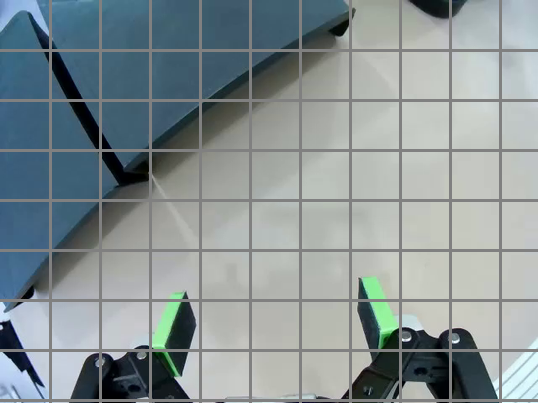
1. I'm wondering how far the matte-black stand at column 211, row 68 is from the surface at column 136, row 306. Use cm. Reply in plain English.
About 22.1 centimeters.
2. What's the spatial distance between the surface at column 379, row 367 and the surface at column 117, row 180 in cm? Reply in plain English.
~20.8 centimeters
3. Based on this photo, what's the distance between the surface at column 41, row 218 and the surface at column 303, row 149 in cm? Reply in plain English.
Roughly 23.5 centimeters in a straight line.
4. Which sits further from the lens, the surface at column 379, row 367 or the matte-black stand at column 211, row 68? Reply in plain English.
Farther: the matte-black stand at column 211, row 68
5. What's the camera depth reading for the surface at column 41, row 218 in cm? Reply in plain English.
21.0 centimeters.
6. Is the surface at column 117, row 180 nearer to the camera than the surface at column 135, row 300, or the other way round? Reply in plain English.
It looks like the surface at column 117, row 180 is nearer.
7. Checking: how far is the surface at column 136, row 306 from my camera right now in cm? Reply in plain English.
Close to 26.1 centimeters.
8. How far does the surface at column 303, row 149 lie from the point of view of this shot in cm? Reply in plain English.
It's 25.2 centimeters away.
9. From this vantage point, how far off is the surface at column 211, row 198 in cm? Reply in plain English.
Looks like 26.0 centimeters.
